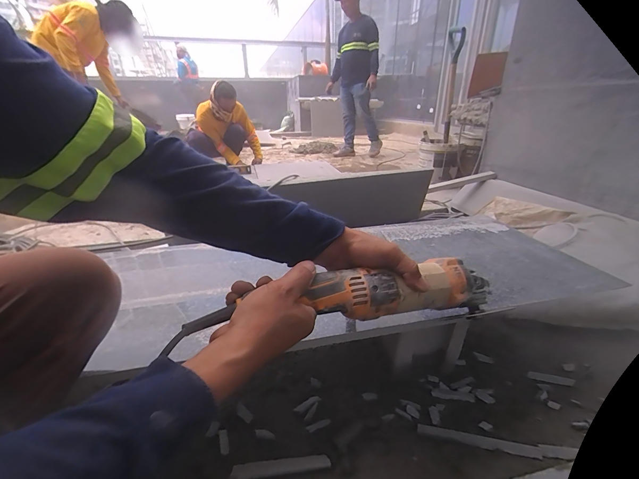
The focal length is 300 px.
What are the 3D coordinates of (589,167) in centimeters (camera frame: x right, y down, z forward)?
(100.0, -26.6, 109.8)

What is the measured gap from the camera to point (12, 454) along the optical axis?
0.174 metres

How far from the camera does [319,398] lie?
56.9 centimetres

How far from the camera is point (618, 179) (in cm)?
103.0

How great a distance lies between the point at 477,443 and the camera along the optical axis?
492mm

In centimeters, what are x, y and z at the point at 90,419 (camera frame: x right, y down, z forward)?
(-15.3, 12.0, 19.8)

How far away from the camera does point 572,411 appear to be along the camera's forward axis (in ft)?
1.788

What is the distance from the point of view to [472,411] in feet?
1.770

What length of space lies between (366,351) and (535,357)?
1.248 ft

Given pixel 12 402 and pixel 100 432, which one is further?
pixel 12 402

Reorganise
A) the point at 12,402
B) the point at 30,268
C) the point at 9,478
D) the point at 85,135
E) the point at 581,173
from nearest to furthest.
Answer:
the point at 9,478, the point at 85,135, the point at 12,402, the point at 30,268, the point at 581,173

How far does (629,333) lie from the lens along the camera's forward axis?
2.345 feet

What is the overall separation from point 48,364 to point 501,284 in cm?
66.0

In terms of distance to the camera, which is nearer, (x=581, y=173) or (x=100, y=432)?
(x=100, y=432)

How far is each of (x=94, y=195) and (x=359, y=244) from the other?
11.10 inches

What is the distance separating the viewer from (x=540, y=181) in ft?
4.164

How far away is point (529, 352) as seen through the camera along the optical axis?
2.226 feet

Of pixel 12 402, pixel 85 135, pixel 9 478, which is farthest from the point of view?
pixel 12 402

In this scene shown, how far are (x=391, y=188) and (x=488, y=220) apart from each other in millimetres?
750

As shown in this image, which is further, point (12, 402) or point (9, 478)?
point (12, 402)

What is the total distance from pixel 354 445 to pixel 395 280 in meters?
0.309

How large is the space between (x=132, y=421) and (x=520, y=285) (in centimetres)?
60.5

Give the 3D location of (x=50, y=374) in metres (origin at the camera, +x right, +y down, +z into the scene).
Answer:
(-0.269, 0.135, 0.297)
